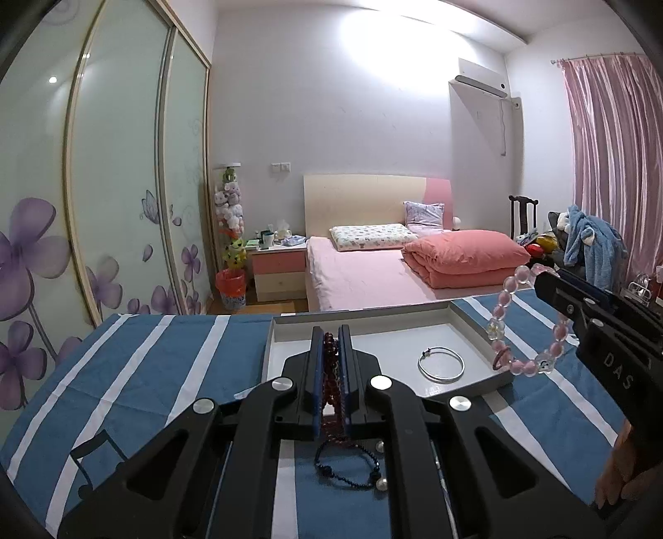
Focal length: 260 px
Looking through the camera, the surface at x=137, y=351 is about 33.8 cm away.
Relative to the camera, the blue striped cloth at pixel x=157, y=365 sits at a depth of 31.5 cm.
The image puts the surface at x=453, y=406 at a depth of 6.2 cm.
